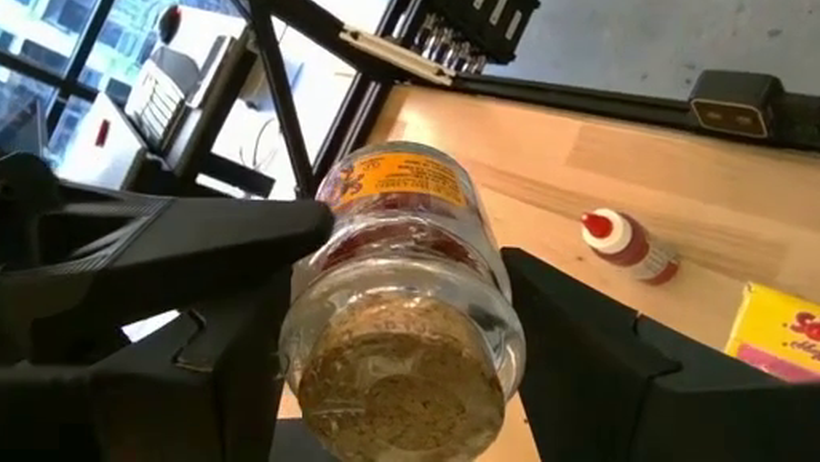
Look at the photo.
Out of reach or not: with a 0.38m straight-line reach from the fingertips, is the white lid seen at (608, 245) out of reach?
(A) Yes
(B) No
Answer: B
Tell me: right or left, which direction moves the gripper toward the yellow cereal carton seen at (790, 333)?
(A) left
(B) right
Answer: B
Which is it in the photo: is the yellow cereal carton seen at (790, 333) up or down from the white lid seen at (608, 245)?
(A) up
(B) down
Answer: B
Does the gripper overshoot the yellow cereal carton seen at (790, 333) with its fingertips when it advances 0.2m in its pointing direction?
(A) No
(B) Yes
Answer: B
